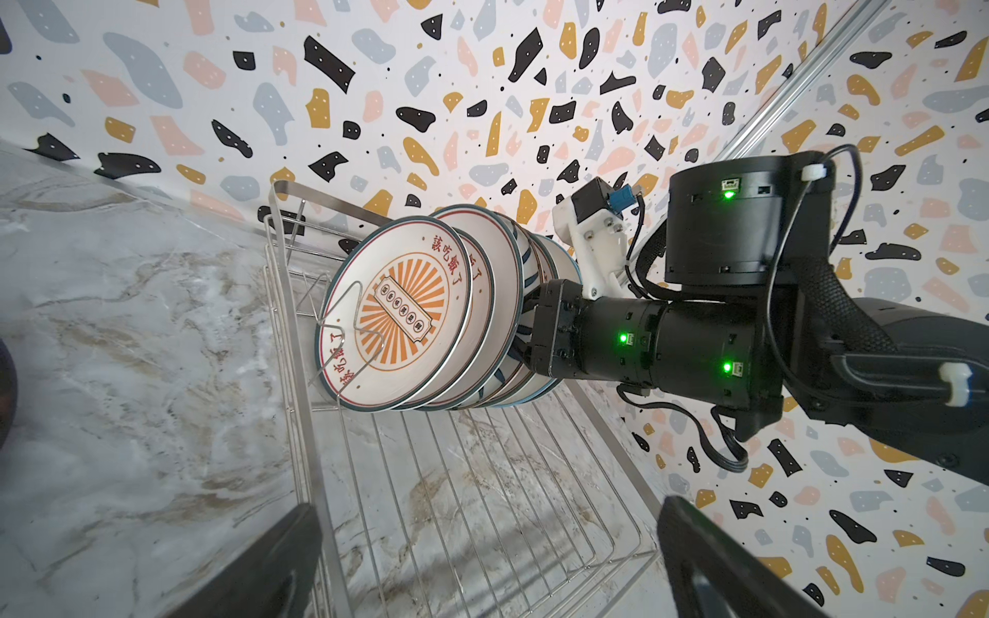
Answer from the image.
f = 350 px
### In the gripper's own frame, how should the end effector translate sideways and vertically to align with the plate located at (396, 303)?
Aligning the claw with the plate located at (396, 303) in gripper coordinates takes 8.8cm to the left and 4.7cm down.

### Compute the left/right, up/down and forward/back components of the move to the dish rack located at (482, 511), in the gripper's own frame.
Using the gripper's own axes, the move from the fingertips to the dish rack located at (482, 511) is 0.6cm to the left, 23.0cm down and 16.9cm forward.

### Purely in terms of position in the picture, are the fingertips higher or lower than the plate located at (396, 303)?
The fingertips are lower in the picture.

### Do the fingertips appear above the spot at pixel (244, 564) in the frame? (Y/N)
Y.

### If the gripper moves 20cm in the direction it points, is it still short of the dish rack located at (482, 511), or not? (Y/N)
N

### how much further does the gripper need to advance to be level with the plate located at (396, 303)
In the pointing direction, the distance still to close between the jaws and the plate located at (396, 303) is 24.1cm.

